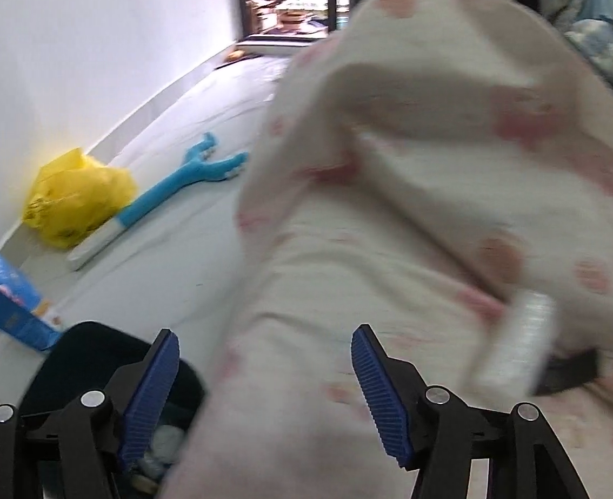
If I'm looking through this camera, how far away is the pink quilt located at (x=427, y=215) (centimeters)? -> 20.4 cm
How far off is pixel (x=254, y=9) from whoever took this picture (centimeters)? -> 187.6 cm
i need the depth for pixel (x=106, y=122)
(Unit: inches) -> 38.9 in
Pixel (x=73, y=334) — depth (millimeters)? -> 334 mm
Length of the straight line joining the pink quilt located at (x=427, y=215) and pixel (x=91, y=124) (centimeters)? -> 116.1 cm
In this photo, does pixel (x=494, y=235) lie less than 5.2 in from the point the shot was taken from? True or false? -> False
